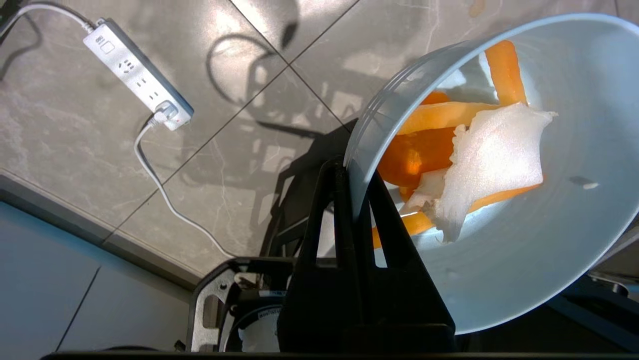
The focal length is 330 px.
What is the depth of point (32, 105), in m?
0.633
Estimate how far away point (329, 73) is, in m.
0.687
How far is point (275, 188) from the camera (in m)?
0.833
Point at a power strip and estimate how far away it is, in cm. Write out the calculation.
Pixel: (107, 41)
Edges: (128, 86), (151, 63)
Size in the image = √((151 - 128)² + (86 - 63)²) = 33 px
Physical size ≈ 6.2 cm
Distance = focal length · physical size / size in the image = 330 · 6.2 / 33 = 62.0 cm
